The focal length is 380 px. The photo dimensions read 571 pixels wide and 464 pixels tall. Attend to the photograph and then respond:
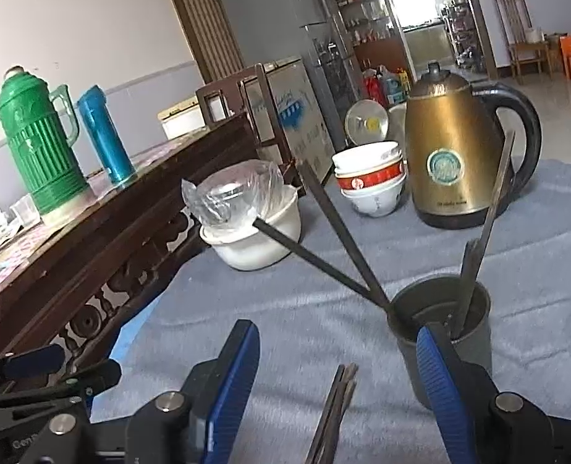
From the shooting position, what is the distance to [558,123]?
6.948ft

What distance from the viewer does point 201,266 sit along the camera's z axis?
2.390ft

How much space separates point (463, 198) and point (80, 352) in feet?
2.152

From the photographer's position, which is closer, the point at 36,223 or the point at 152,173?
the point at 152,173

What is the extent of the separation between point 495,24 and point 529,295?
444.7 cm

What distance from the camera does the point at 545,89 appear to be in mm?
2843

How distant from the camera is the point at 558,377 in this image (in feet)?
0.828

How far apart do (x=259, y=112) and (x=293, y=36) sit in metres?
1.408

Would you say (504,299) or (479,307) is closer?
(479,307)

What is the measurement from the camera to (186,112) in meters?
1.850

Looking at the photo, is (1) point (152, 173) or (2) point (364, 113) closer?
(1) point (152, 173)

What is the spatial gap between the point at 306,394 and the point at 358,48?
4.524m

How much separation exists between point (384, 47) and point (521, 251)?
4.332 metres

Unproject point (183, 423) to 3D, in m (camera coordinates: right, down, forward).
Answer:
(-0.025, 0.044, 0.079)

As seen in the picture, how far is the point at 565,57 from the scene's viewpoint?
9.308ft

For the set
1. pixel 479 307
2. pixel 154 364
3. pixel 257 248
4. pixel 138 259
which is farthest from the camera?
pixel 138 259

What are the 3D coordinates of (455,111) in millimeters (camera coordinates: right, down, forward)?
(223, -162, 453)

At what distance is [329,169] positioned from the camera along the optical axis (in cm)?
271.8

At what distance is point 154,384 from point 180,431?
1.474 feet

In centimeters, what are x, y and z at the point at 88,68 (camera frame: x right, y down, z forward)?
(-106.8, -84.2, 168.1)

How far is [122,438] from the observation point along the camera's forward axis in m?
0.075

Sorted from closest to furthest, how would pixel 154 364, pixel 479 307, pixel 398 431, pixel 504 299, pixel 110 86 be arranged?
pixel 479 307 → pixel 398 431 → pixel 504 299 → pixel 154 364 → pixel 110 86

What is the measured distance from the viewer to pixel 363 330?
1.376 feet
